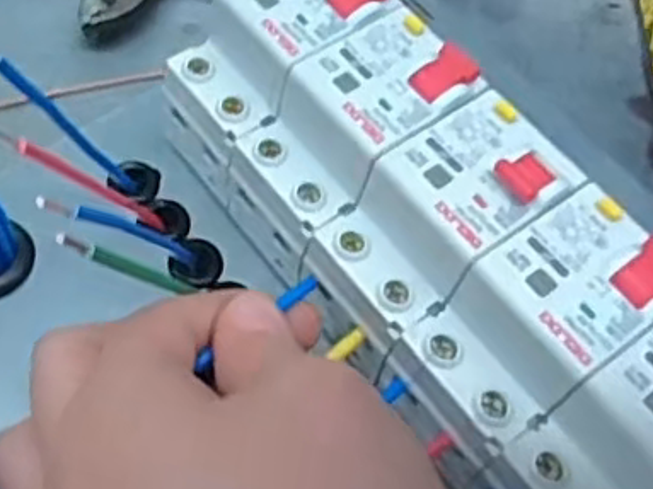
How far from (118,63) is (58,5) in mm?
39

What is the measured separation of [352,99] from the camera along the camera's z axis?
264mm

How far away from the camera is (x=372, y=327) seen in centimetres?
27.1

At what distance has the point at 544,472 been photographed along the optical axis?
0.808 ft

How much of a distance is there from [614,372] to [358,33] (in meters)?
0.110

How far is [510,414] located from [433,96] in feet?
0.274

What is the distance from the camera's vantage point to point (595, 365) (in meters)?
0.238

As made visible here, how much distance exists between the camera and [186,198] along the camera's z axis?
0.317 m

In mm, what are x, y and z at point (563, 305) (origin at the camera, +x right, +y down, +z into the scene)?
(55, 14, 243)

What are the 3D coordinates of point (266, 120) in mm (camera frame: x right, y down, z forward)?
(-17, -36, 284)

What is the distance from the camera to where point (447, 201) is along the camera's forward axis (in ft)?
0.828

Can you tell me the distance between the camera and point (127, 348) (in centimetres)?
22.5

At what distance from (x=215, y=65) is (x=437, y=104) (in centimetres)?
6.8

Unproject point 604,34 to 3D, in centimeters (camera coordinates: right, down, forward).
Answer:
(11.2, -8.6, 41.0)

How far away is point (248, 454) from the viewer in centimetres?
19.3

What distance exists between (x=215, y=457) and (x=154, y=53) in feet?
0.694

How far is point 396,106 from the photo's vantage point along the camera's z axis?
0.265 metres
